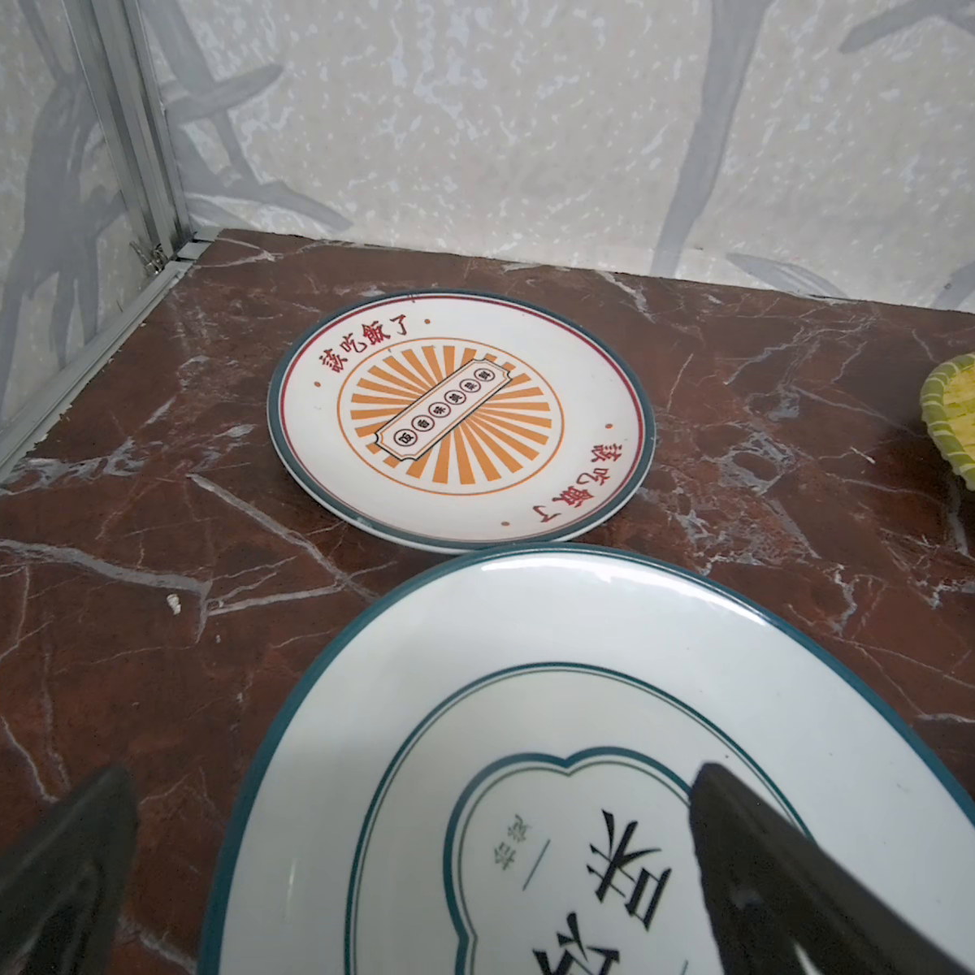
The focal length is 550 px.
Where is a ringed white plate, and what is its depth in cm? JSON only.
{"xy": [462, 421], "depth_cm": 26.7}
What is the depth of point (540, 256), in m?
0.42
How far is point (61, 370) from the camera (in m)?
0.37
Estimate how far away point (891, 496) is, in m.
0.25
